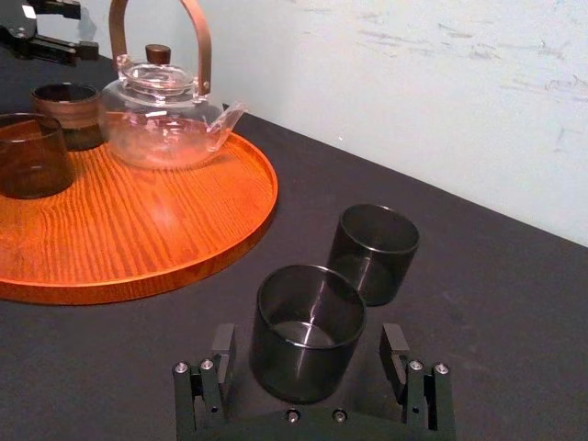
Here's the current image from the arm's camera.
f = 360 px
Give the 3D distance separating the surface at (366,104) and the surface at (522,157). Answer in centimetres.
21.4 cm
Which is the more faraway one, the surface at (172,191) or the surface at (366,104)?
the surface at (366,104)
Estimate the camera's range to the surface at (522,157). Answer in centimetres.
44.3 cm
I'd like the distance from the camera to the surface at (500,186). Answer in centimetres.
47.1 cm
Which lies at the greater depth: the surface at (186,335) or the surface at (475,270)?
the surface at (475,270)
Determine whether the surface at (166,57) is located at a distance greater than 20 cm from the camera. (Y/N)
Y
